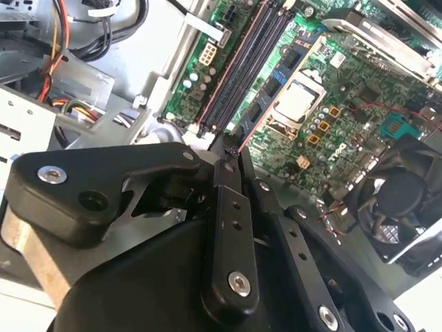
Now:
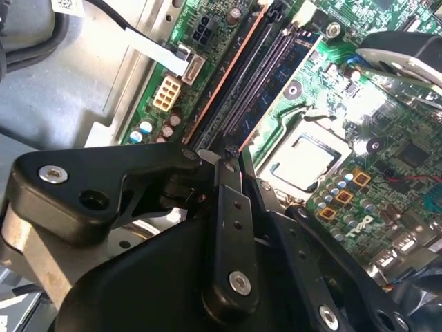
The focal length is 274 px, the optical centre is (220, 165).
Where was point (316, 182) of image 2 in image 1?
[304, 116]
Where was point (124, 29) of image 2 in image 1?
[185, 14]
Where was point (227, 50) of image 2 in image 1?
[244, 25]
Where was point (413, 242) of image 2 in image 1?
[375, 162]
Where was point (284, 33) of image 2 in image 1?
[279, 14]
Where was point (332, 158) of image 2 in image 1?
[313, 97]
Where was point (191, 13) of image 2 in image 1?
[223, 4]
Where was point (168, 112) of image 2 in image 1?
[207, 67]
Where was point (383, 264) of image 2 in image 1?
[356, 181]
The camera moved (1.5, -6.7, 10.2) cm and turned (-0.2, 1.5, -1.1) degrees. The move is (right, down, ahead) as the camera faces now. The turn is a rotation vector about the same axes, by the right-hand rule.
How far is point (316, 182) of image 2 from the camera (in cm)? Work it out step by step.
In image 1: (304, 116)
Lens distortion: small
With the camera's turn undone = (304, 116) rotated by (0.2, -1.5, 1.1) degrees = (297, 117)
Parallax in y = 117 - 182 = -65 px
Pixels from centre = 117 - 165 = -48 px
Depth = (focal length · move down - pixels from centre · move ahead) / parallax = (274 · (-6.7) - (-48) · 10.2) / (-65) = (-1835.8 - (-489.6)) / (-65) = -1346.2 / (-65) = 20.7 cm
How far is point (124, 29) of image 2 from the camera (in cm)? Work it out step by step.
In image 1: (185, 14)
Lens distortion: small
With the camera's turn undone = (185, 14) rotated by (0.2, -1.5, 1.1) degrees = (181, 11)
Parallax in x = 181 - 124 = 57 px
Pixels from centre = 181 - 220 = -39 px
Depth = (focal length · move right - pixels from centre · move ahead) / parallax = (274 · 1.5 - (-39) · 10.2) / 57 = (411 - (-397.8)) / 57 = 808.8 / 57 = 14.2 cm
